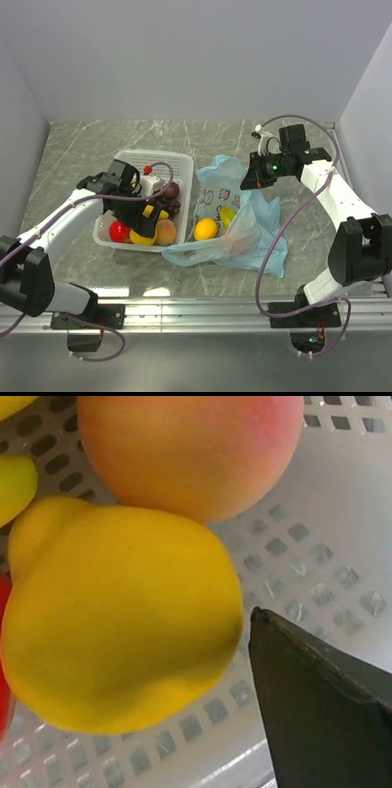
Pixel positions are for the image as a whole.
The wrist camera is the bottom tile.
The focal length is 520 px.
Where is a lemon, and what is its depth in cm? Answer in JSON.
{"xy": [122, 619], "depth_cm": 13.4}
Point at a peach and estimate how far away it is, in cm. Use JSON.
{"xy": [188, 399], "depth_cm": 14.0}
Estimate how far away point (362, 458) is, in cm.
17.9
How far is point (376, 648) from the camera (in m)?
0.160
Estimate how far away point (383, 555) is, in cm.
17.3
